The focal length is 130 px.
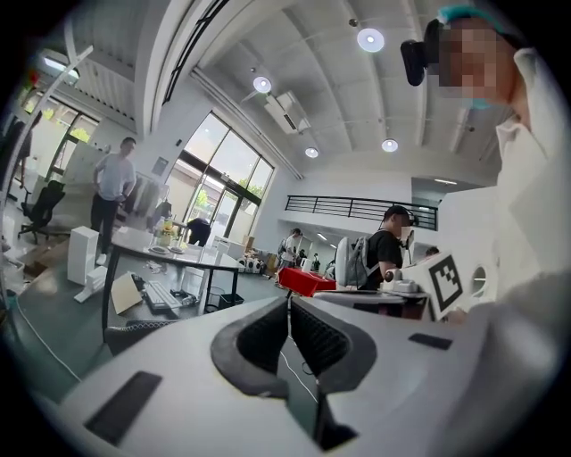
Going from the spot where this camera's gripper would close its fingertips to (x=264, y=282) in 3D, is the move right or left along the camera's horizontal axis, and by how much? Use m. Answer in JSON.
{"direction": "left", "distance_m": 0.671}

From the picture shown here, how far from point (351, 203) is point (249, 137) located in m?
4.686

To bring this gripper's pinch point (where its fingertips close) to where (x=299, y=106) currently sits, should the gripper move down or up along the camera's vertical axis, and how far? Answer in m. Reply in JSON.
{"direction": "up", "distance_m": 3.949}

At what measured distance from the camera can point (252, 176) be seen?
5319mm

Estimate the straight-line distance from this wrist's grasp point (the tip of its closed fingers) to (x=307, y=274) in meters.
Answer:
2.221

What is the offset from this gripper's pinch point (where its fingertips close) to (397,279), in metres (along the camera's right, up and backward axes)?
(0.146, -0.018, -0.040)

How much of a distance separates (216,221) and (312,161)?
5489mm

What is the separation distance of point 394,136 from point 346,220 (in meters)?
3.983

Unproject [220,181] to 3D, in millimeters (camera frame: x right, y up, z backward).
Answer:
(-2344, 1655, -4333)

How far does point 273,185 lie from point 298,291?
16.331ft

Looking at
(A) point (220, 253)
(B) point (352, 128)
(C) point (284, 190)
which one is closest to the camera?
(A) point (220, 253)

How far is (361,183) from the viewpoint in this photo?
4.862 m

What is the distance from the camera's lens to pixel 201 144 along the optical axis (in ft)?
11.561

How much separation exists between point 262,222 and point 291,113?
420.4cm

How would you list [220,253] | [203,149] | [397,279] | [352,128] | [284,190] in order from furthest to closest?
[284,190] > [352,128] > [203,149] > [220,253] > [397,279]

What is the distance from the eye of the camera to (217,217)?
446.5cm

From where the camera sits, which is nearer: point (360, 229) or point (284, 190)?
point (360, 229)

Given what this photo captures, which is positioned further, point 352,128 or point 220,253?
point 352,128

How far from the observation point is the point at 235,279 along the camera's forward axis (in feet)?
4.230

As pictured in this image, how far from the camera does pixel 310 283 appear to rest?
1.879m

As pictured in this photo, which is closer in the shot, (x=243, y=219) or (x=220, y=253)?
(x=220, y=253)

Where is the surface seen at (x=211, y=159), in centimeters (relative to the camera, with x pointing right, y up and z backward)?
(-254.9, 234.4, -391.8)

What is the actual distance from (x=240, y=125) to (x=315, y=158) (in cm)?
401.8

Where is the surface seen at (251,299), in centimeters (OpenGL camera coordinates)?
(-68.7, -136.3, -235.0)

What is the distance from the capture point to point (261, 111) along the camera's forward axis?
428.1 centimetres

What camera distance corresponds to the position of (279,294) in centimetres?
317.0

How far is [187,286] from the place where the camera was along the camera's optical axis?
1.576 meters
